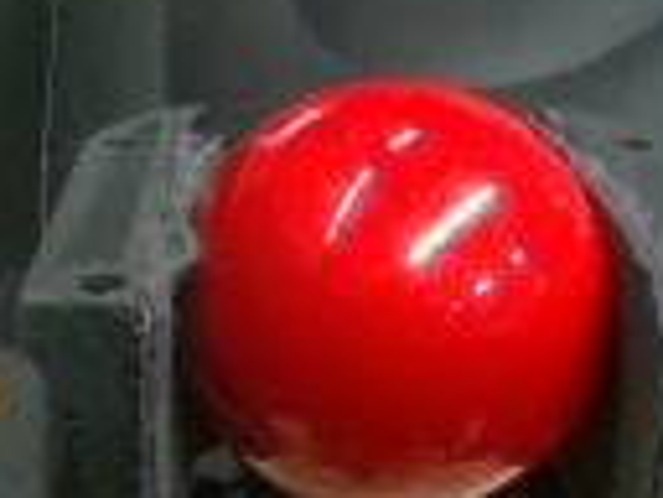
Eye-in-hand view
How far off is the spot at (577, 230) from whoever took this picture, in inches? No need to be exact.
Answer: 3
How far is the red knob near (396, 303) from where the picture was taken, in inches? No need to be exact.
Answer: 3
I want to know how far the spot at (209, 344) is from the camera. Give it in inches. No need to be exact.
Answer: 3
i need the depth for the spot at (28, 360)
Give it in inches. No need to be exact.
Answer: 3
Estimate the camera's range to the spot at (277, 142). Give it in inches. No need to be exact.
Answer: 3
